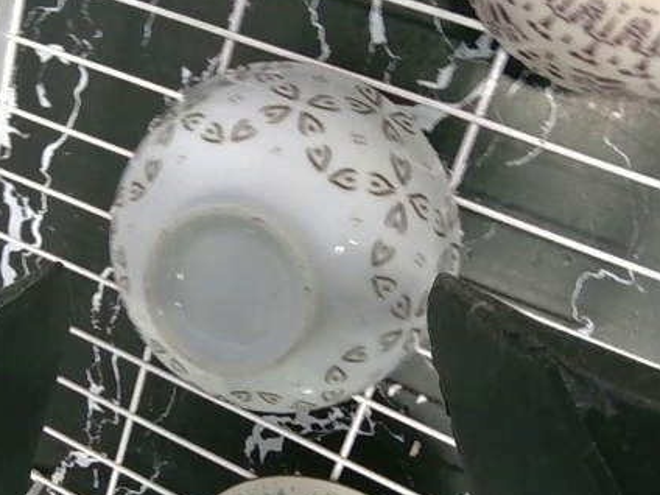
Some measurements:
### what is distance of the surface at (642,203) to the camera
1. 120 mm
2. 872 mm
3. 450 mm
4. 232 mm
4. 232 mm

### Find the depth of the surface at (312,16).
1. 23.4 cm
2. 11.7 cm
1. 23.4 cm

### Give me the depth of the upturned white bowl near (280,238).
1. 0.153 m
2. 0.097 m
1. 0.153 m

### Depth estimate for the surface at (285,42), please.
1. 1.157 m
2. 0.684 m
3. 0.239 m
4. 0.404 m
3. 0.239 m

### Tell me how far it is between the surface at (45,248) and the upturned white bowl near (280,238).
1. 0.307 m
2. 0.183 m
2. 0.183 m

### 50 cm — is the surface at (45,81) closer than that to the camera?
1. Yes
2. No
1. Yes

